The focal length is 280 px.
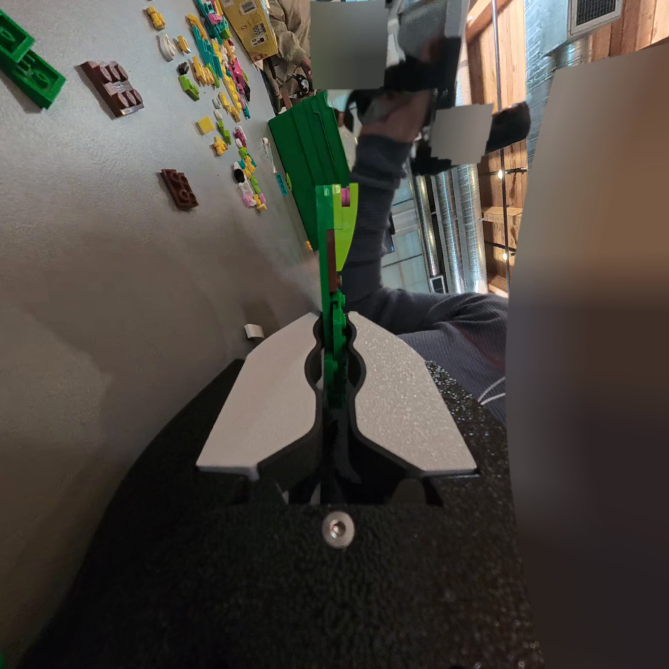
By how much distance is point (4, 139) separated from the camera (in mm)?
68

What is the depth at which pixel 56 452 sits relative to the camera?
59 millimetres

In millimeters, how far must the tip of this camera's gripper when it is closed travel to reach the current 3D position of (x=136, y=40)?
176

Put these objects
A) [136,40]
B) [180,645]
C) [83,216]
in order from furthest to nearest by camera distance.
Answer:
[136,40] → [83,216] → [180,645]

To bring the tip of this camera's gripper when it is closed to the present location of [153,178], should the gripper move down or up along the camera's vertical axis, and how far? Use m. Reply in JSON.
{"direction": "up", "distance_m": 0.059}

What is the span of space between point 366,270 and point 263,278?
0.746ft

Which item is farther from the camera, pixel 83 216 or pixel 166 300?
pixel 166 300

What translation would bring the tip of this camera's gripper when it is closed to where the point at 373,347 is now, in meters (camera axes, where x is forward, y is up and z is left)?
(-0.042, -0.014, -0.014)

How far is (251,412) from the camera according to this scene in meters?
0.077

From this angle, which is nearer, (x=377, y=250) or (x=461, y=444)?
(x=461, y=444)

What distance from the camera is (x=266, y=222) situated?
29.9cm

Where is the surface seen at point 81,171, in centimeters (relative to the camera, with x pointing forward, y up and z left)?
(8.7, 5.1, 7.9)

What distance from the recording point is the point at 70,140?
8.7 cm

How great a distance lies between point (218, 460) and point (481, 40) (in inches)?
240.80

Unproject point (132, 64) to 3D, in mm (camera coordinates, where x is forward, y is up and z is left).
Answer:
(135, 130, 97)

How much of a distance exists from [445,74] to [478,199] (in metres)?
5.207

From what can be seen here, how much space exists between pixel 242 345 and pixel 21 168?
104mm

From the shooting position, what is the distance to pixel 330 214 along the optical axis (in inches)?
4.17

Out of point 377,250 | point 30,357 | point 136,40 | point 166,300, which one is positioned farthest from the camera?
point 377,250

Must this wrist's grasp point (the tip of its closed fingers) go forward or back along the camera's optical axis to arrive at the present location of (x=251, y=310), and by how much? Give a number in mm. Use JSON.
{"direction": "forward", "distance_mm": 43}

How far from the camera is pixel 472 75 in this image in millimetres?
4403

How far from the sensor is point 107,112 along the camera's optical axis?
108 mm

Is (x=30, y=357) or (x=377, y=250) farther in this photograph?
(x=377, y=250)

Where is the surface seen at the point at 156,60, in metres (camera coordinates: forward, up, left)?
(0.162, 0.158, 0.103)

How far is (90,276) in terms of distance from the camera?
3.12 inches

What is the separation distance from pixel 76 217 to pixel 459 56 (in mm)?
336
